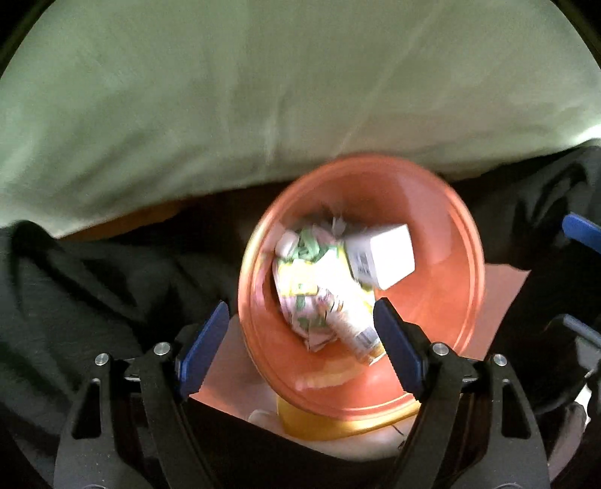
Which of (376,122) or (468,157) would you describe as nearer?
(376,122)

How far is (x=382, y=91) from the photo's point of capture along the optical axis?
0.088m

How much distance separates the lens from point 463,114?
0.339 ft

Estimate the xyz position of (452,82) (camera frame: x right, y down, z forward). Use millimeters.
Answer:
(75, -81, 75)

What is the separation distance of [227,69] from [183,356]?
10.4cm

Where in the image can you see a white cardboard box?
(390, 255)

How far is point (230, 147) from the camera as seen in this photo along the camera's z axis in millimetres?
119

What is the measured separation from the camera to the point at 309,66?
0.070 meters

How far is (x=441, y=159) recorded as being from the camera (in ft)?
0.571

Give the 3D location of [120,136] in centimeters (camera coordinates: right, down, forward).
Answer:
(-8.5, -5.0, 7.3)

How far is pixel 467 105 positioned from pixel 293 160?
0.124 meters

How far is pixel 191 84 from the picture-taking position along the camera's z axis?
0.209ft

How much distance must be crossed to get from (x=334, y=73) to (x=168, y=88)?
65 millimetres

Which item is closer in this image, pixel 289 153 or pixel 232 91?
pixel 232 91

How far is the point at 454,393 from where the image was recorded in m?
0.046

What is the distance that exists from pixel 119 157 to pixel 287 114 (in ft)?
0.304

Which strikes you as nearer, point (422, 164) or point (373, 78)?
point (373, 78)

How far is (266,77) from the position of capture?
7.2cm
